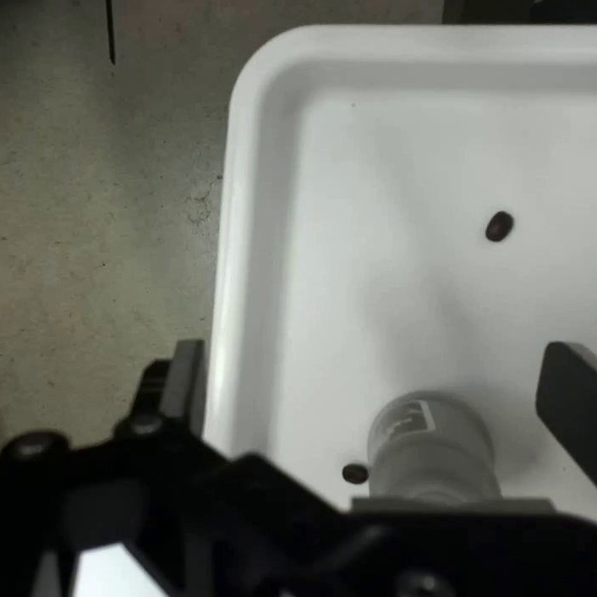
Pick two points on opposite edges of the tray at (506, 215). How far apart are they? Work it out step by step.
Actual size ≈ 14.1 cm
Edge pixels: (492, 433), (519, 27)
Size in the image = √((519 - 492)² + (433 - 27)²) = 407 px
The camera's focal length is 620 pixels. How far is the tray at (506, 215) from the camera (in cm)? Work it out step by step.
Depth = focal length × actual size / size in the image = 620 × 14.1 / 407 = 21.5 cm
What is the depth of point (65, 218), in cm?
110.5
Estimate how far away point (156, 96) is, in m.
1.045
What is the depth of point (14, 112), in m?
1.114
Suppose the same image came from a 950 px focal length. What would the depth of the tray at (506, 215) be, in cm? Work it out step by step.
Depth = focal length × actual size / size in the image = 950 × 14.1 / 407 = 32.9 cm
